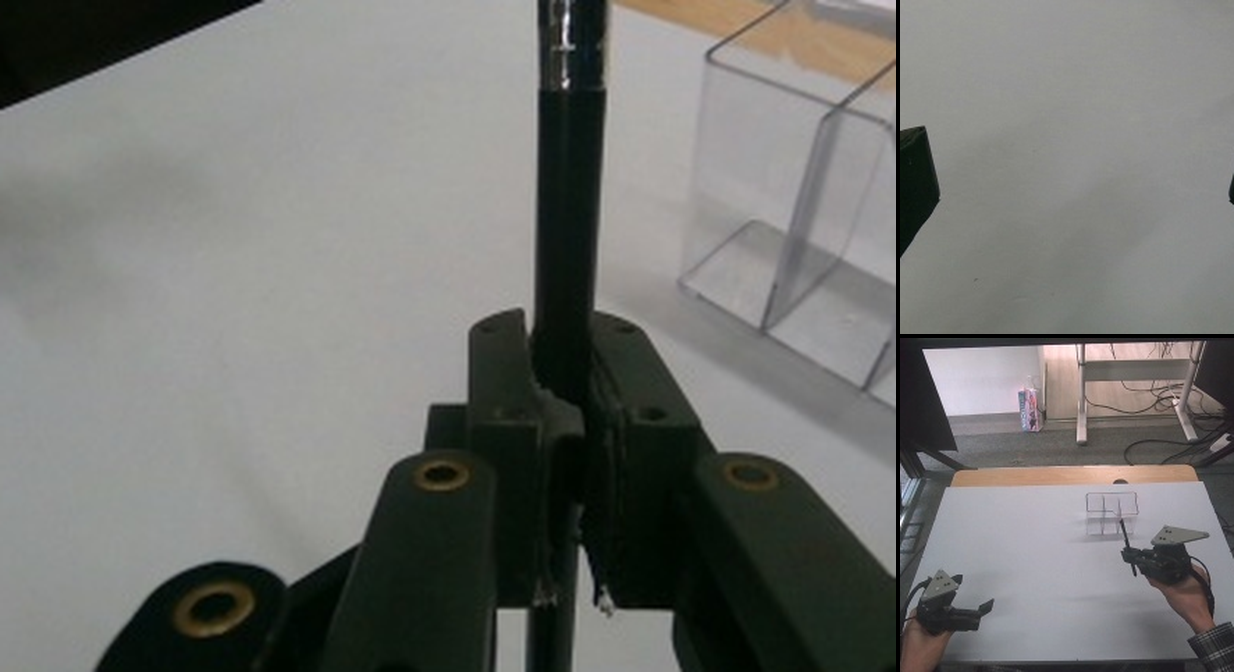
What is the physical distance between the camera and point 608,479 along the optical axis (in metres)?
0.08

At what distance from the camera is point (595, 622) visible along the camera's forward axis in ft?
0.66

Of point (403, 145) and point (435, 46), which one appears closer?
point (403, 145)

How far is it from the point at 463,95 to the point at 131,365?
0.24m

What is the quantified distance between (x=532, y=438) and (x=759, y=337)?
0.709ft

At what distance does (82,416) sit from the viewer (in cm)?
28.8

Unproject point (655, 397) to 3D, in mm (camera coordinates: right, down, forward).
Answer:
(25, 7, 80)

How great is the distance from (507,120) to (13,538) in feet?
1.00

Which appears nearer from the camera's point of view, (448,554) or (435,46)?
(448,554)

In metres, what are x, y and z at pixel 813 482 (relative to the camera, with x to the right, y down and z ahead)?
(0.121, 0.048, 0.219)

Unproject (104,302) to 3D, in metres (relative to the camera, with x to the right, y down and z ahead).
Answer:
(-0.161, -0.016, 0.332)

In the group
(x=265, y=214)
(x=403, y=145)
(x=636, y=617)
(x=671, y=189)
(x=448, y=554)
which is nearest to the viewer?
(x=448, y=554)

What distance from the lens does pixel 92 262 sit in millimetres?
355

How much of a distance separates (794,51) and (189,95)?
0.37m

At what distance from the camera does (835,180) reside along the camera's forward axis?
0.20 m

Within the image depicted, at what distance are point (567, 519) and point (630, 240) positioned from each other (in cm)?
24.2

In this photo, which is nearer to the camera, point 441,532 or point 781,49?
point 441,532

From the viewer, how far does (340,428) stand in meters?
0.26

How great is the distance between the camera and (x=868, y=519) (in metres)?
0.21

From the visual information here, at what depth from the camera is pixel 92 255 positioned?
0.36 meters

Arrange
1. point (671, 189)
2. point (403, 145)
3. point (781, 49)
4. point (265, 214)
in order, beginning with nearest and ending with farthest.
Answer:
point (781, 49) < point (671, 189) < point (265, 214) < point (403, 145)

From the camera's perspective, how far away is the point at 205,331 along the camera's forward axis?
309 millimetres

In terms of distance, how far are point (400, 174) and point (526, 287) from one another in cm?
11.1
